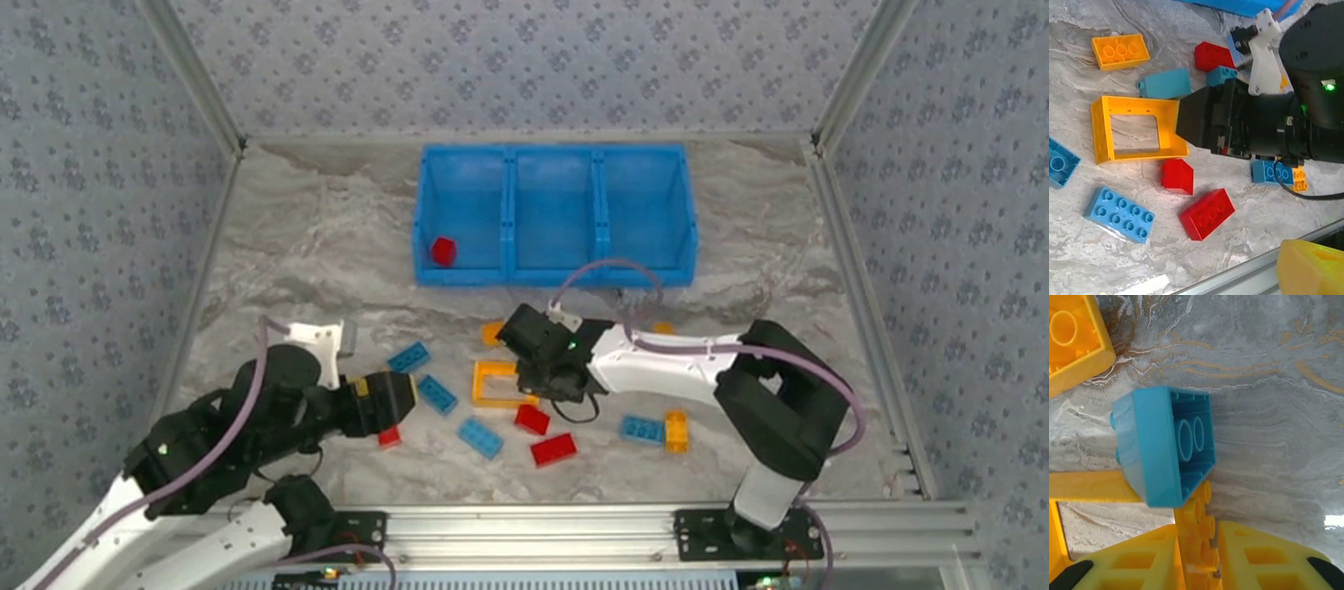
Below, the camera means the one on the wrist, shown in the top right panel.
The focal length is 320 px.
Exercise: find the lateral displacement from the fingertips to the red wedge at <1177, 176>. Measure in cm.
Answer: right 1.9 centimeters
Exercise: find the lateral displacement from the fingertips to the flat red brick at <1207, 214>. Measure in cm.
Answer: right 5.4 centimeters
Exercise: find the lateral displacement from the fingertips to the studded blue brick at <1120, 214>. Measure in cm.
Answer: left 3.7 centimeters
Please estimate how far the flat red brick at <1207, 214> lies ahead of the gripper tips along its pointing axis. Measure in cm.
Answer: 21.8 centimeters
